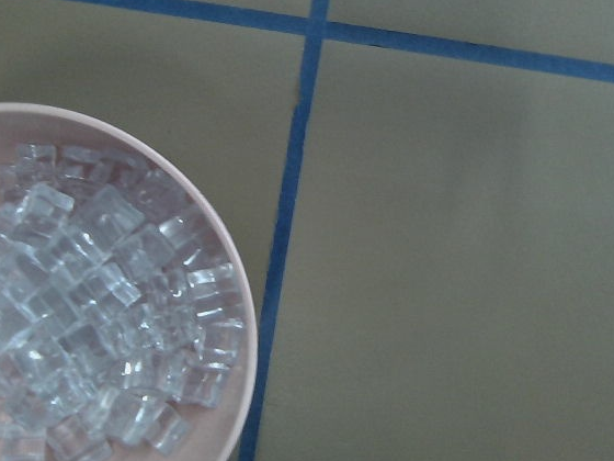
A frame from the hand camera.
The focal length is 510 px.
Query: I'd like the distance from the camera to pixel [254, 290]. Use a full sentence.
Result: The picture puts pixel [254, 290] at a depth of 309 millimetres.
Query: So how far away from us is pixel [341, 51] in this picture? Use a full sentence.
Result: In camera coordinates, pixel [341, 51] has a depth of 294 millimetres.
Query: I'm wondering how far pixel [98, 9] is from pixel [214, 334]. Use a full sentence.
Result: The distance from pixel [214, 334] to pixel [98, 9] is 201 millimetres.
